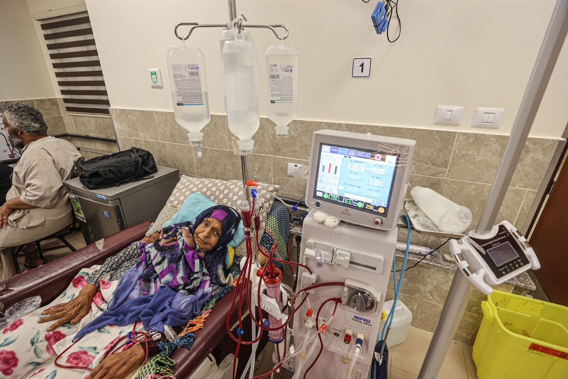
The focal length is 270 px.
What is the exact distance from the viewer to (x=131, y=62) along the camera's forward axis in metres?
2.09

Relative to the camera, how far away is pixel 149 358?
1059 mm

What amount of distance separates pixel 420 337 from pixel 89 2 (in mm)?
3371

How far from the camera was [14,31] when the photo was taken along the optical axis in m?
2.73

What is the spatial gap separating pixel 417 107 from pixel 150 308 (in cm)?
163

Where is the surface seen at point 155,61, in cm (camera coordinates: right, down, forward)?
(-95, -95, 199)

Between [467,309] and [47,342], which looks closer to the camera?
[47,342]

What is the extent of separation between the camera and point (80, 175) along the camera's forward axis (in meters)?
2.18

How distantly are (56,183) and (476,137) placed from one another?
2749 mm

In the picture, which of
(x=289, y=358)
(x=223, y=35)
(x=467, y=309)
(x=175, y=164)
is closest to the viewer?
(x=223, y=35)

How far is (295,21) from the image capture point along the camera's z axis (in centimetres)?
146

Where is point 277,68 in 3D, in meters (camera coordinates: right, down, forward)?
(-0.02, -0.41, 0.91)

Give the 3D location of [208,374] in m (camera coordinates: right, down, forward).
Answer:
(-0.32, 0.77, 1.12)

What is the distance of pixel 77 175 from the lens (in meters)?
2.16

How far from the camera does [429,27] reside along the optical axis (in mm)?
1229

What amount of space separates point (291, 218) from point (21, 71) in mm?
3348

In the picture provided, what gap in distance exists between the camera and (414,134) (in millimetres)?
1390

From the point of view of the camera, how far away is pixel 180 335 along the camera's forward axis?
1.08 m

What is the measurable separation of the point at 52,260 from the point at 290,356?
103 inches

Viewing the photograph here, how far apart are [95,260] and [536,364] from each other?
89.5 inches

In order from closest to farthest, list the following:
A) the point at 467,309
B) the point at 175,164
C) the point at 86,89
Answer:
the point at 467,309
the point at 175,164
the point at 86,89

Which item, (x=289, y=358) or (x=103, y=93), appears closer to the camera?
(x=289, y=358)
